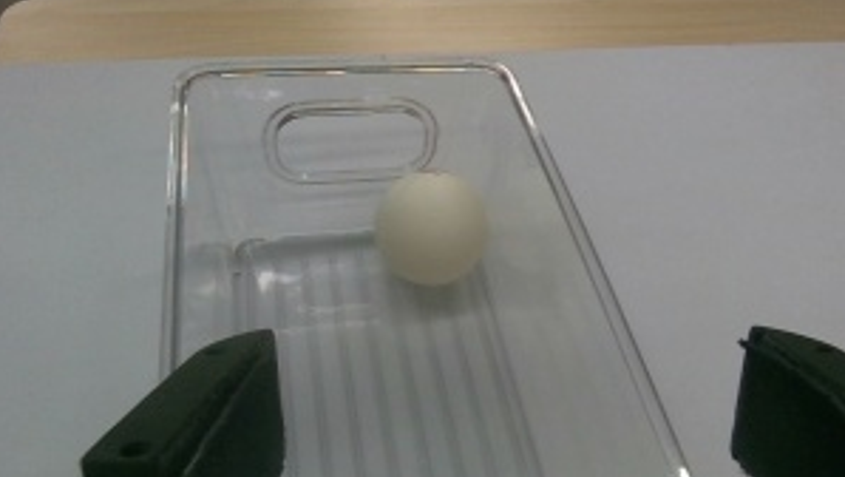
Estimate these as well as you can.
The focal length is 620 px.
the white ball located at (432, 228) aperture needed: 3.9cm
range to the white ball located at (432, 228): 20.9cm
